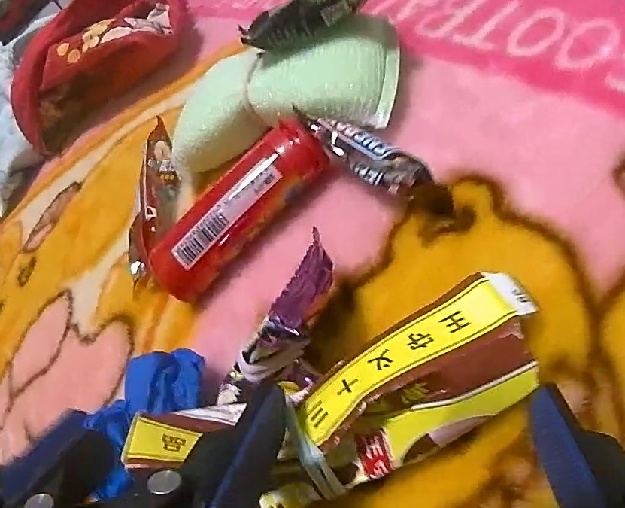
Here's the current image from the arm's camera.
What distance is there between the pink cartoon blanket at (x=563, y=98) and pixel (x=70, y=209)?
Options: 355 millimetres | 175 millimetres
=> 355 millimetres
If I'm looking through this camera, how far away is the pink cartoon blanket at (x=563, y=98)?
Options: 168 millimetres | 361 millimetres | 774 millimetres
=> 168 millimetres
Hey, which is nearer the camera, pixel (x=262, y=439) or the red tube at (x=240, y=211)?
Options: the red tube at (x=240, y=211) | pixel (x=262, y=439)
=> pixel (x=262, y=439)
From the camera's point of view, which is nearer: pixel (x=624, y=288) or pixel (x=195, y=258)?
Options: pixel (x=624, y=288) | pixel (x=195, y=258)
=> pixel (x=624, y=288)
What's the distance from my viewpoint to pixel (x=70, y=209)?
Options: 186 millimetres | 344 millimetres
=> 344 millimetres
What depth does the camera see pixel (x=577, y=109) at?
Options: 80 millimetres | 162 millimetres | 329 millimetres | 39 millimetres
=> 162 millimetres
the depth at pixel (x=594, y=165)?
Options: 145 millimetres | 573 millimetres | 289 millimetres | 73 millimetres
=> 145 millimetres
